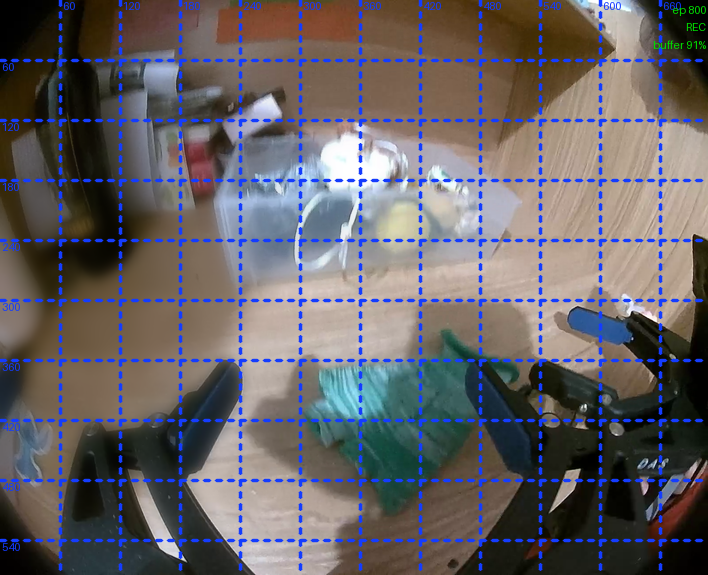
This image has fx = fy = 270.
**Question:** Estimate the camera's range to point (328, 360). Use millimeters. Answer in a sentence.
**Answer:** Looking through the camera, point (328, 360) is about 163 millimetres away.

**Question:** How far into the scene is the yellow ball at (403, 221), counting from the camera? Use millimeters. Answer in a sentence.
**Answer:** Relative to the camera, the yellow ball at (403, 221) sits at a depth of 196 millimetres.

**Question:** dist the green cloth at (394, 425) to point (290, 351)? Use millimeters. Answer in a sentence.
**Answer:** Going straight from the green cloth at (394, 425) to point (290, 351) covers 79 millimetres.

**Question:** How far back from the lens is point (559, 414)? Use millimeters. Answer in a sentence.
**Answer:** The distance from the camera to point (559, 414) is 136 millimetres.

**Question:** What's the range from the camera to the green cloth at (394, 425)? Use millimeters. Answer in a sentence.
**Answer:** The camera is separated from the green cloth at (394, 425) by 118 millimetres.

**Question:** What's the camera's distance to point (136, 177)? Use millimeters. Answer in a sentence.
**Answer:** Relative to the camera, point (136, 177) sits at a depth of 217 millimetres.

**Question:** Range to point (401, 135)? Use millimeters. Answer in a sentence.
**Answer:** In camera coordinates, point (401, 135) has a depth of 408 millimetres.

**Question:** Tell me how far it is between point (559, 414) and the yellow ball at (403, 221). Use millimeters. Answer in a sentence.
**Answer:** A straight line from point (559, 414) to the yellow ball at (403, 221) would be 188 millimetres long.

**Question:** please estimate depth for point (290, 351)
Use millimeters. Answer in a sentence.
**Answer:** The distance between the lens and point (290, 351) is 165 millimetres.

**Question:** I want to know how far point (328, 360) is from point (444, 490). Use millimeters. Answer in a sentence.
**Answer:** The distance from point (328, 360) to point (444, 490) is 105 millimetres.

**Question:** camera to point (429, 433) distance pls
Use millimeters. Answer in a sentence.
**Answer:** Point (429, 433) sits 111 millimetres from the camera.

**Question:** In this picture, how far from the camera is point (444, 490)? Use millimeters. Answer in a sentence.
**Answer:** The camera is separated from point (444, 490) by 107 millimetres.

